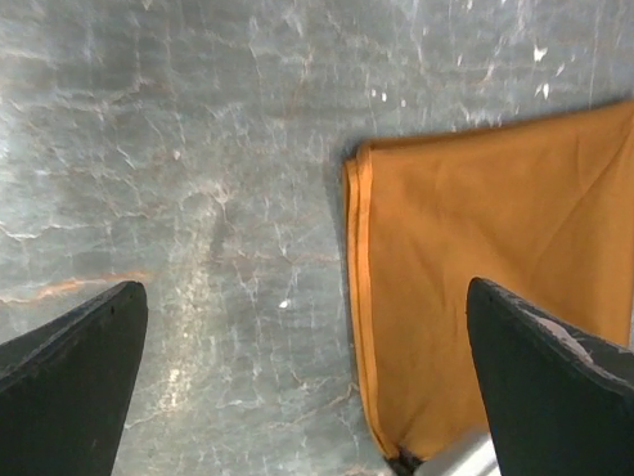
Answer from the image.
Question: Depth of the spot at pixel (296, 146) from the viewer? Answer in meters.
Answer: It's about 0.302 meters away.

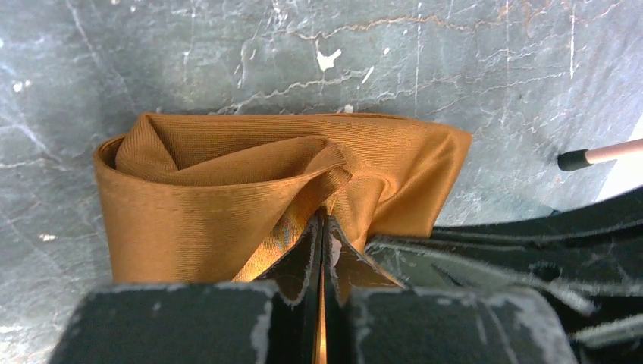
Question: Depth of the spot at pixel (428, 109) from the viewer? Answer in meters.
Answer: It's about 0.174 meters away.

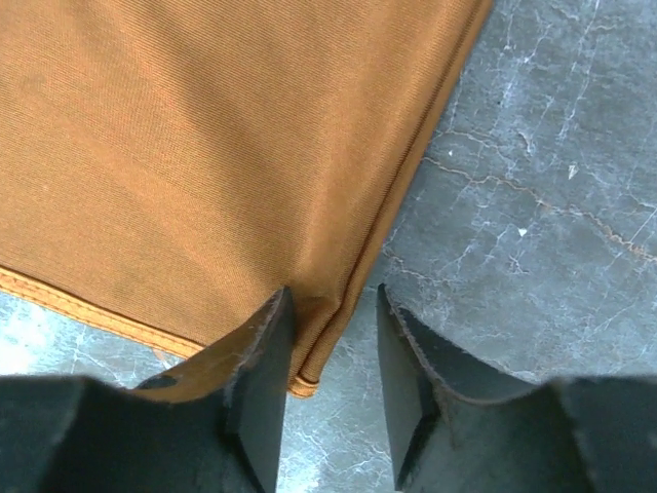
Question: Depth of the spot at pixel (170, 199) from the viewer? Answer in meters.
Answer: It's about 0.144 meters away.

